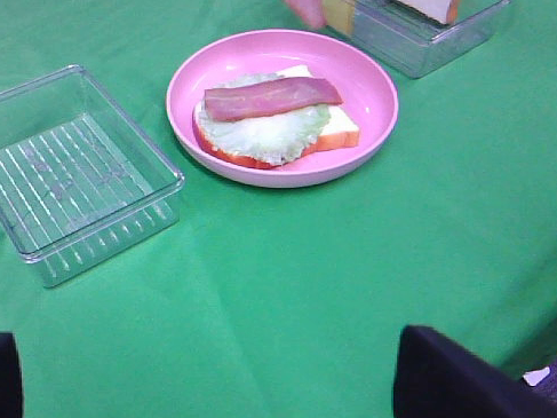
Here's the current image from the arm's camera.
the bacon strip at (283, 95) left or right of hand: right
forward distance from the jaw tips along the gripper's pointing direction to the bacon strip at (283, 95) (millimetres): 420
